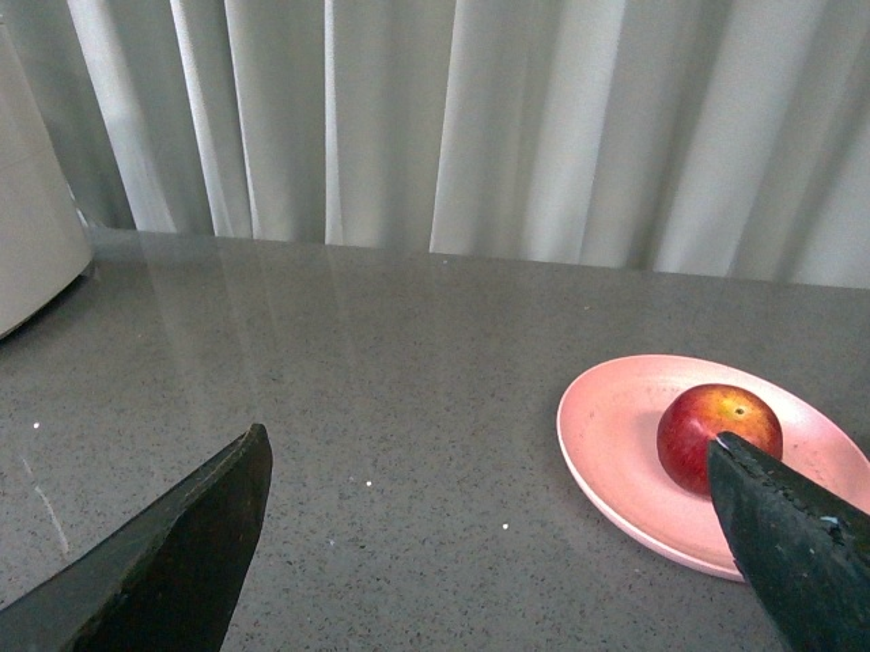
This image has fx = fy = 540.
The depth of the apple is 37 centimeters.
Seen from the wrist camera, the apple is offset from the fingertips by 18 centimeters right.
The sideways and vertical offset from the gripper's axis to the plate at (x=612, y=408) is 15 centimeters right and 22 centimeters down.
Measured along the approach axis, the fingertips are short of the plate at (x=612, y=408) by 30 centimeters.
